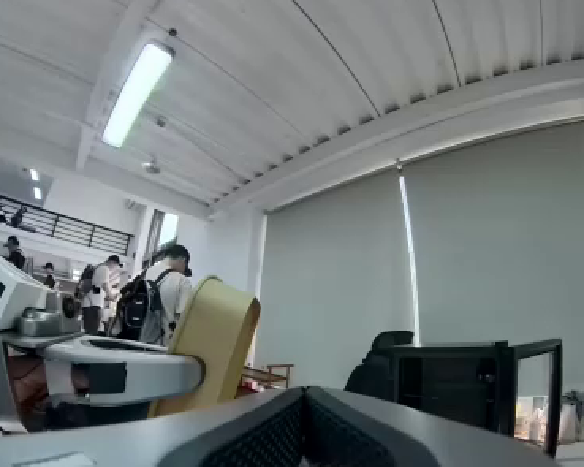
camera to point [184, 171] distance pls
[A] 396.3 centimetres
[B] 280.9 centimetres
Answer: [B] 280.9 centimetres
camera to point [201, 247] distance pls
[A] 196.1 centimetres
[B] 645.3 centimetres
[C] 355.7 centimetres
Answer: [C] 355.7 centimetres
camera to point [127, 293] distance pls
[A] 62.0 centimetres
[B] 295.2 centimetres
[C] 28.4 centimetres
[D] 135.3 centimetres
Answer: [D] 135.3 centimetres
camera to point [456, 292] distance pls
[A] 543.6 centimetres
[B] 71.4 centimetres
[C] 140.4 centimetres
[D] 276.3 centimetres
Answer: [C] 140.4 centimetres
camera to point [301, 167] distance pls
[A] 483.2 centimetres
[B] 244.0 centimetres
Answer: [B] 244.0 centimetres
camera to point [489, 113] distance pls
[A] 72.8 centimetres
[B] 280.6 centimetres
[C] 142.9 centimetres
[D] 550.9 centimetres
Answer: [C] 142.9 centimetres
